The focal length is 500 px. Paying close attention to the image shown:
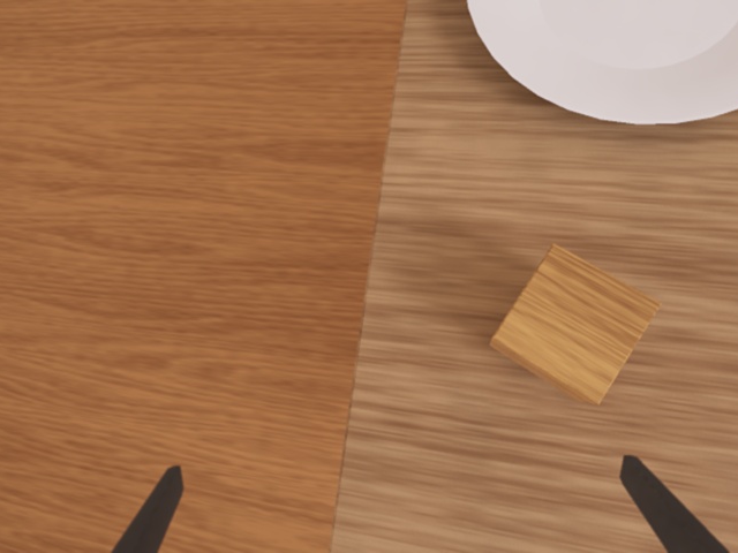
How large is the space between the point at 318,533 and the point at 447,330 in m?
0.842

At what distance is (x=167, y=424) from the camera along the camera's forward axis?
42.39 inches

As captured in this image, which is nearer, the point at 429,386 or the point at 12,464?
the point at 429,386

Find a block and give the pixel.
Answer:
(574, 325)

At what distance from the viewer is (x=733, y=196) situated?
264 mm

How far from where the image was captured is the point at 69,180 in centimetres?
126.0

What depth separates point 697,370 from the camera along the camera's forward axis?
0.825ft

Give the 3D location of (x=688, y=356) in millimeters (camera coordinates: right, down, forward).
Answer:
(163, 41, 254)

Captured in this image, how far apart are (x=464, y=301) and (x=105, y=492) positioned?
1.095 meters

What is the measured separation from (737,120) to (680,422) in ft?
0.546

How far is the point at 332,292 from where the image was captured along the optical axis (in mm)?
1061

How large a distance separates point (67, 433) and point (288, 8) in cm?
111.3

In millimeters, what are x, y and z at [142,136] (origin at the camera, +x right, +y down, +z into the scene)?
(-556, -344, 1242)

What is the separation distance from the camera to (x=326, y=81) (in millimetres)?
1168

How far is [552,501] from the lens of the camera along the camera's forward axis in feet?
0.830

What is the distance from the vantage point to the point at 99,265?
1192 mm
